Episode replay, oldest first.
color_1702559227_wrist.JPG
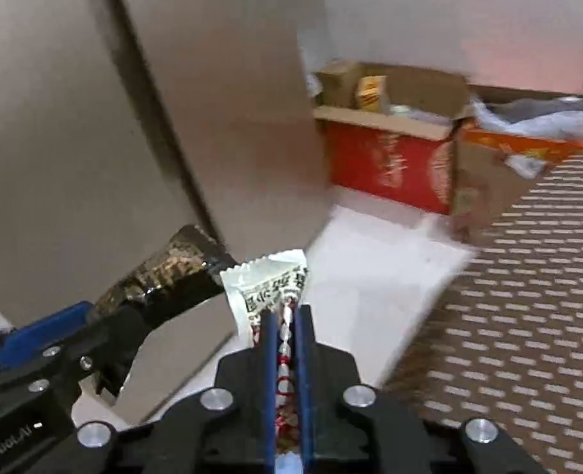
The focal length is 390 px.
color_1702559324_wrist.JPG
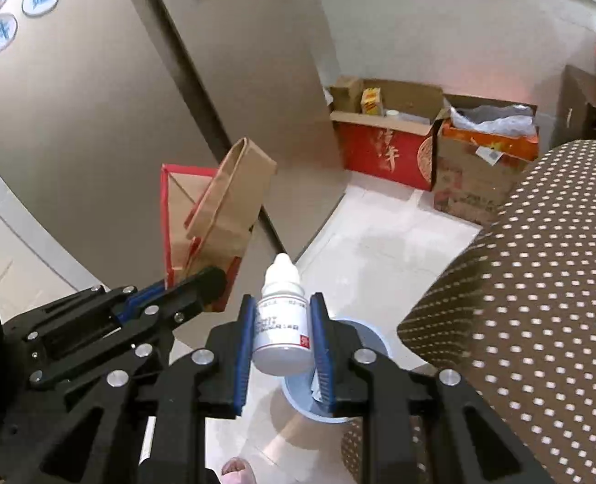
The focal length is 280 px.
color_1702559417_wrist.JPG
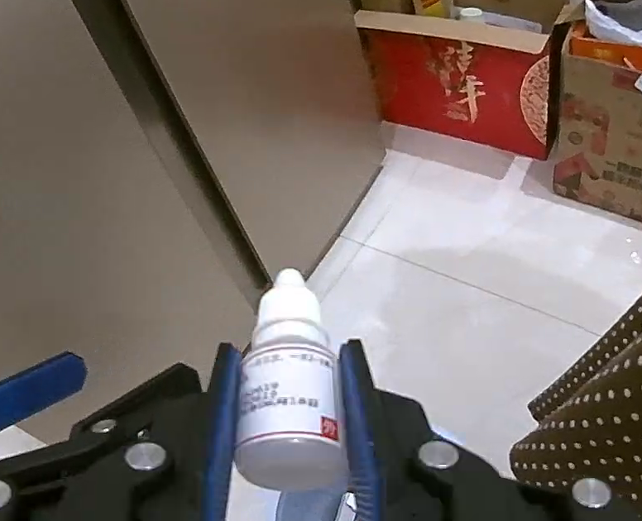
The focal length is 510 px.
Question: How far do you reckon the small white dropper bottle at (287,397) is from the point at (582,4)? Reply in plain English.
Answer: It's about 38 in.

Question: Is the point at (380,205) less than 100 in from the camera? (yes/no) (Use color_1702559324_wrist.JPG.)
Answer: yes

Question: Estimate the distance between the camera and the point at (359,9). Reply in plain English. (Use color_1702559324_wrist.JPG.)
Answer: The camera is 33 in from the point at (359,9).

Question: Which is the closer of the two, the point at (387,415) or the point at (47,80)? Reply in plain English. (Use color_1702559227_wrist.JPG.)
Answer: The point at (387,415).

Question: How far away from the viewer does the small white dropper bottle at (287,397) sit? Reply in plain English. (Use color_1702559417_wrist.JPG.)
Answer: The small white dropper bottle at (287,397) sits about 4 in away.

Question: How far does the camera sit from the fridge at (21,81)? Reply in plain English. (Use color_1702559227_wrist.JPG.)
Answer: 17 in.

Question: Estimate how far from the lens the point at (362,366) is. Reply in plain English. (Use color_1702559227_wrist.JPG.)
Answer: Somewhere near 36 in.

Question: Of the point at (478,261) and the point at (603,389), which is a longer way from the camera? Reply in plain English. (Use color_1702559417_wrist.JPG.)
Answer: The point at (478,261) is farther.

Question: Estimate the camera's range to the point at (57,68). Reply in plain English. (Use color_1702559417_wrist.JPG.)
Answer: Estimated at 18 in.

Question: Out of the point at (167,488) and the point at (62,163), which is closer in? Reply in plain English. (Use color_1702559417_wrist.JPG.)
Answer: The point at (167,488) sits closer.

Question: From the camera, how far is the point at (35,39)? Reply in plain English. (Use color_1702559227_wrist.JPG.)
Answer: Somewhere near 17 in.

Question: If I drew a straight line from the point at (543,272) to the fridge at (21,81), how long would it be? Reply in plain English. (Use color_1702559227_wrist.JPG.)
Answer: roughly 25 in

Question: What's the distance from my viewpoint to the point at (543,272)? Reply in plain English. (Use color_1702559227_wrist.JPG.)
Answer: Roughly 7 in from the viewpoint.

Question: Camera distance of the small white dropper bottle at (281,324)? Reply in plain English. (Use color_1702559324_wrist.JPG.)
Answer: Around 4 in.

